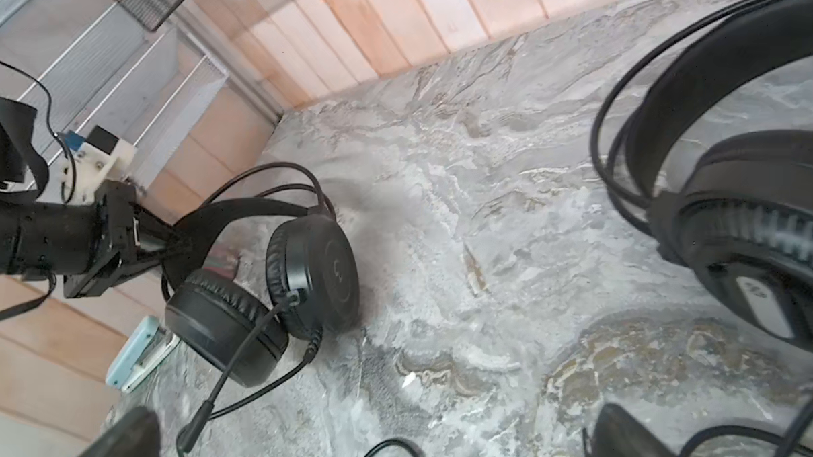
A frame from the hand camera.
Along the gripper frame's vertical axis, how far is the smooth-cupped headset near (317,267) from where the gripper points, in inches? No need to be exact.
5 in down.
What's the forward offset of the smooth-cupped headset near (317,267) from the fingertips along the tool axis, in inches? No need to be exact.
8 in.
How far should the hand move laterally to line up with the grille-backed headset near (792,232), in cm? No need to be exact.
16 cm to the right.
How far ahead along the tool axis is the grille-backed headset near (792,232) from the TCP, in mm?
76 mm.
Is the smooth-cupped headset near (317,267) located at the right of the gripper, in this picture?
No.
